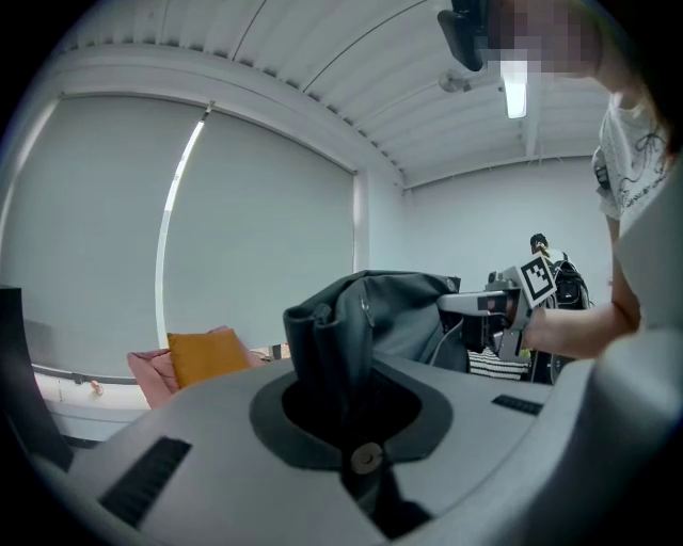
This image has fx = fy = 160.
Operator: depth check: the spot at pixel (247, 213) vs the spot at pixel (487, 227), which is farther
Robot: the spot at pixel (487, 227)
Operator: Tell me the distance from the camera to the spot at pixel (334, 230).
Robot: about 1.65 meters
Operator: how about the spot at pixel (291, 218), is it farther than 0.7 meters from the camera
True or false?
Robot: true
